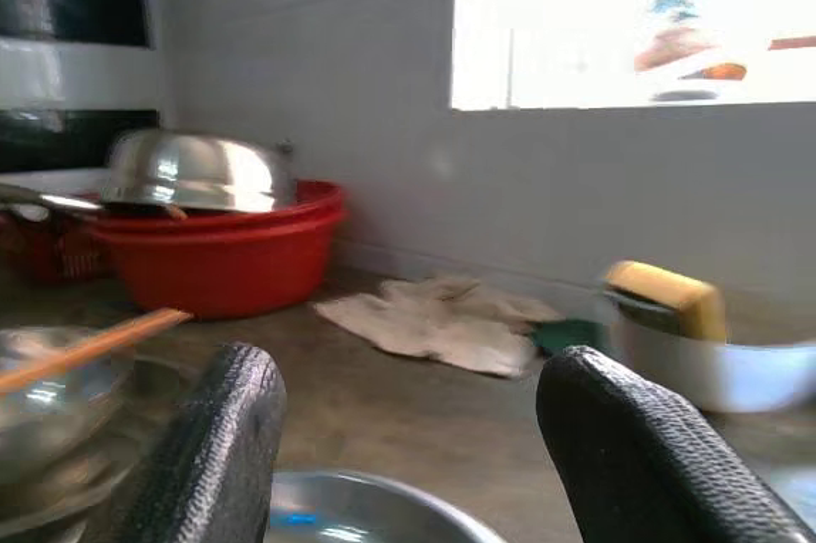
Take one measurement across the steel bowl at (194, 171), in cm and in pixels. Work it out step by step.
Actual size ≈ 17.6 cm
Endpoints: (111, 171), (286, 171)
Apparent size = 286 - 111 = 175 px
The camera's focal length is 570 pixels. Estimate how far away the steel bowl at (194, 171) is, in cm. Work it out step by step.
Distance = focal length * actual size / apparent size = 570 * 17.6 / 175 = 57.3 cm
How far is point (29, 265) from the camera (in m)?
0.722
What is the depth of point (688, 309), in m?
0.343
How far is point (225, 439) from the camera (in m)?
0.069
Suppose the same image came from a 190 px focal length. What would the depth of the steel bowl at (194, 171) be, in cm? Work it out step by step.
Distance = focal length * actual size / apparent size = 190 * 17.6 / 175 = 19.1 cm
